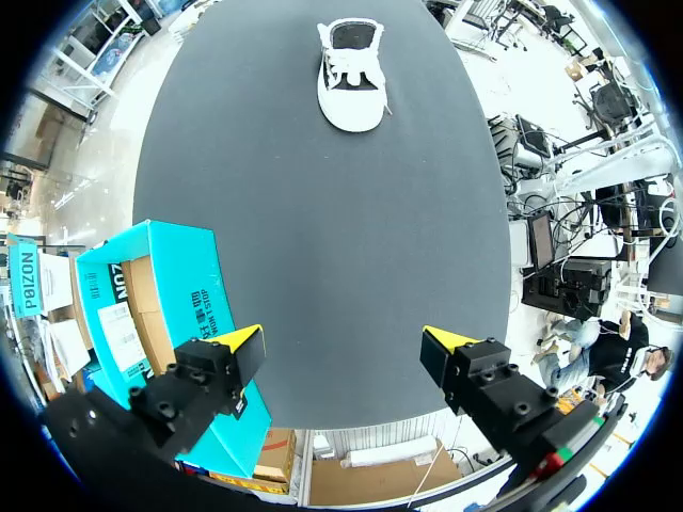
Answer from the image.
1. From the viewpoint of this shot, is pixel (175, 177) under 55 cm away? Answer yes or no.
yes
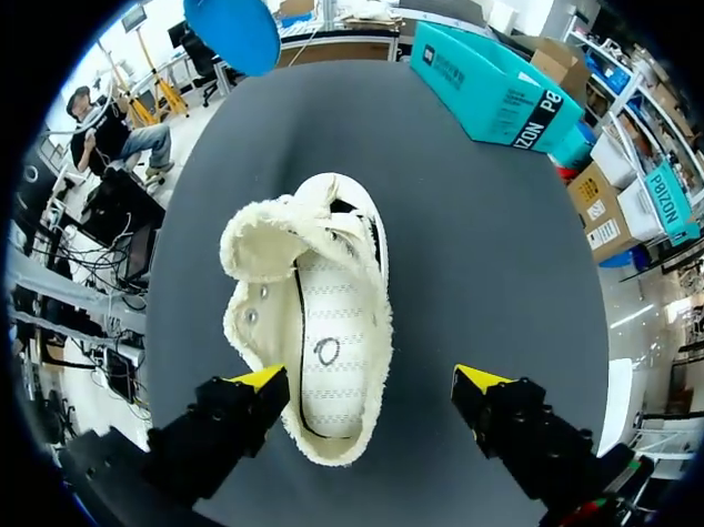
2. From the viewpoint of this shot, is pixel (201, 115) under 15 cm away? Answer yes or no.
no
